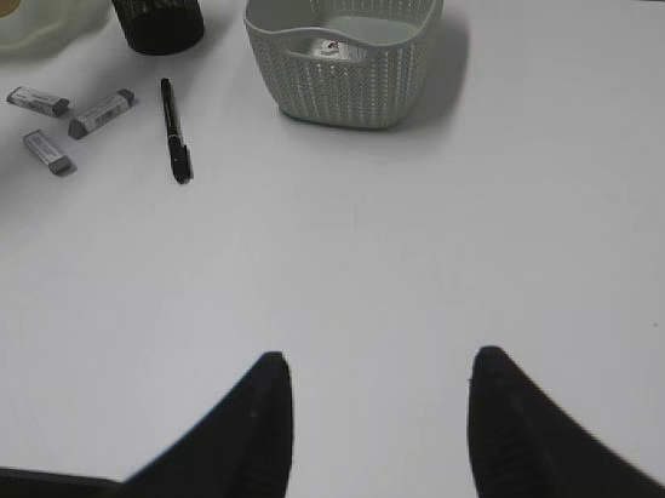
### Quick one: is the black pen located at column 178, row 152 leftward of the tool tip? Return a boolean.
true

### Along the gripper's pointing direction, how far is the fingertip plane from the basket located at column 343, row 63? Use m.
0.377 meters

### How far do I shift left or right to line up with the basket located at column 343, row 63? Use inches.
left by 0.9 inches

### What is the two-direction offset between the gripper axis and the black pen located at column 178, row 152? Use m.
left by 0.161 meters, down by 0.042 meters

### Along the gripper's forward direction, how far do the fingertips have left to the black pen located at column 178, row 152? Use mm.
389 millimeters

